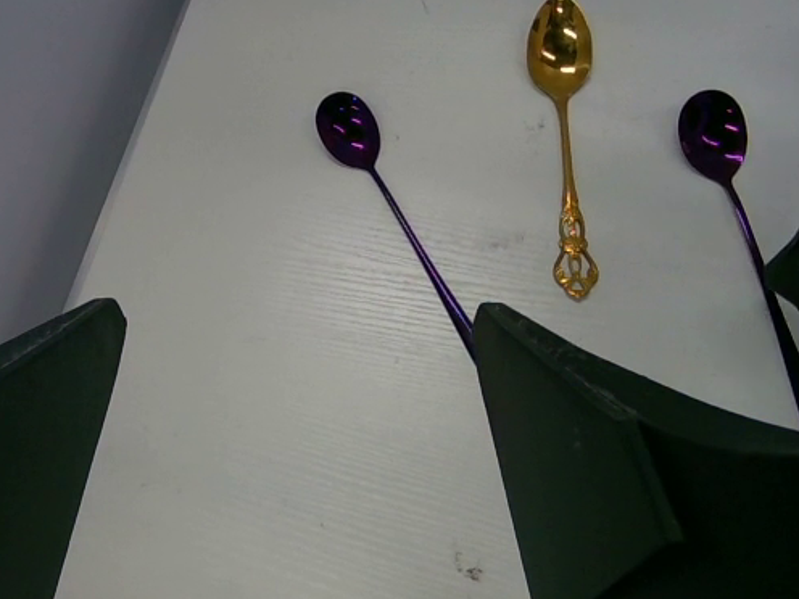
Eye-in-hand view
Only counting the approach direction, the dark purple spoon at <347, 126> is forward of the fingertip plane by 24 cm.
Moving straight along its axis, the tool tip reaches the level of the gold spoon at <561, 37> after 28 cm.
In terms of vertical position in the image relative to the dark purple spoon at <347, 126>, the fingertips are further down.
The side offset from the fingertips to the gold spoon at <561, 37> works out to 16 cm right.
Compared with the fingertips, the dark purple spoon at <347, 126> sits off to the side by 2 cm right.
